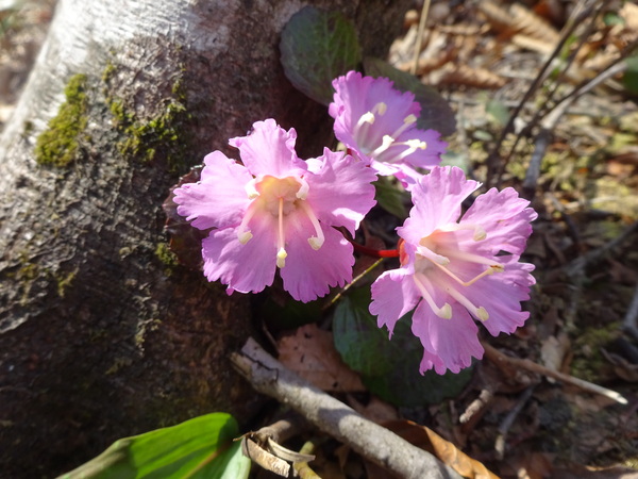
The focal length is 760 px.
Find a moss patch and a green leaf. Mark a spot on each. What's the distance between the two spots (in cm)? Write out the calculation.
Moss patch: at (151, 128), depth ~ 15.9 cm
Green leaf: at (389, 357), depth ~ 17.6 cm
Gap in the image plane ~ 7.2 cm
Depth gap = 17.6 - 15.9 = 1.7 cm
Total distance = sqrt(gap in the image plane**2 + depth gap**2) = sqrt(7.2**2 + 1.7**2) = 7.4 cm
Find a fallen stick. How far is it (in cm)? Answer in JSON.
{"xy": [551, 373], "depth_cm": 17.7}
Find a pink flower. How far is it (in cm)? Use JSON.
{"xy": [457, 269], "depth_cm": 14.8}
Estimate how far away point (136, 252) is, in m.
0.16
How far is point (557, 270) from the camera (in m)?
0.21
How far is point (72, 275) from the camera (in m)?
0.16
